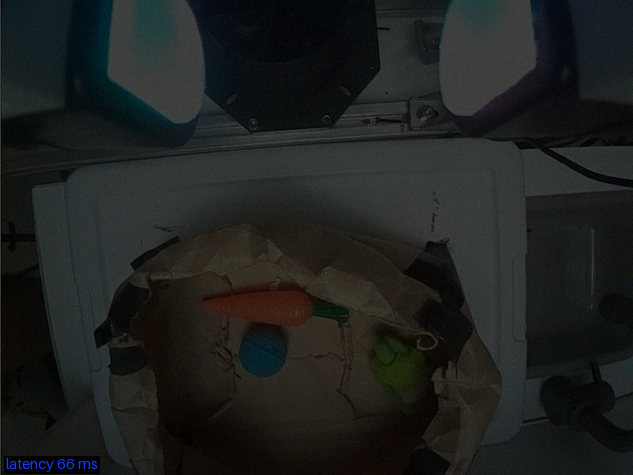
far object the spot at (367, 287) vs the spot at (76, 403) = the spot at (76, 403)
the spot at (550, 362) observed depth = 31 centimeters
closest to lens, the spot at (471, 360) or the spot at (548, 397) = the spot at (471, 360)
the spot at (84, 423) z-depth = 28 centimeters
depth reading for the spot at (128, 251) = 29 centimeters
